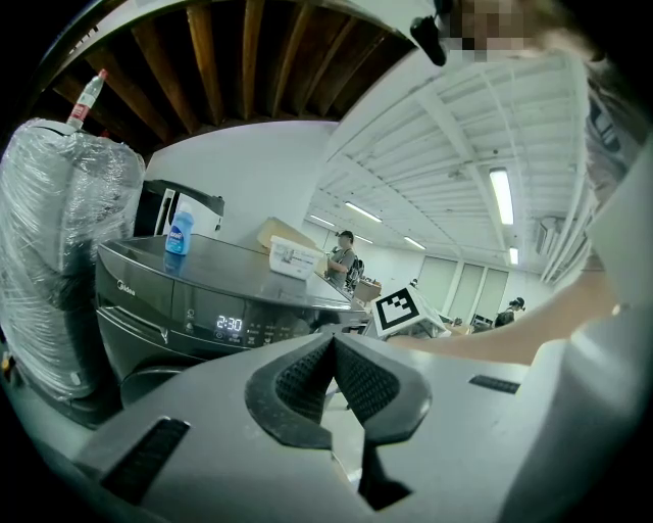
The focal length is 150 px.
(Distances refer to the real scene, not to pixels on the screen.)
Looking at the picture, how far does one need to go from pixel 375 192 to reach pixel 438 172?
4.648 feet

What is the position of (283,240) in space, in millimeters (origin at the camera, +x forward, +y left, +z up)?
(433, 130, 54)

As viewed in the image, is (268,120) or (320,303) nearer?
(320,303)

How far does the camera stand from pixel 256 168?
1333 millimetres

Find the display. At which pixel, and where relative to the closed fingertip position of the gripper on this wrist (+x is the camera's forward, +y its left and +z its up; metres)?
(230,325), offset (0.106, 0.168, -0.055)

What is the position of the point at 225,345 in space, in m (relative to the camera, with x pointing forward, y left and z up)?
(0.213, 0.173, -0.147)

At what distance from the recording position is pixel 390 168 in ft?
7.087

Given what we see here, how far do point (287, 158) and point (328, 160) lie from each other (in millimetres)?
1019

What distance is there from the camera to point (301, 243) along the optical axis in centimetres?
112.7

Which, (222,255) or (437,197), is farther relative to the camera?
(437,197)

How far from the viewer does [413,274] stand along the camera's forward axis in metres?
4.861

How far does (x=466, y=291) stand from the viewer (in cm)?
374.0

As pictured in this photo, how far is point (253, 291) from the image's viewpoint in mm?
248

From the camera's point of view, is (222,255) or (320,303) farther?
(222,255)

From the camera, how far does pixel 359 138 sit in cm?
177.6

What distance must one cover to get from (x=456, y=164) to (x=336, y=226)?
437.4 cm

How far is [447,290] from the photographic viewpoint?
4229mm

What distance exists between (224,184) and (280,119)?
2.821ft
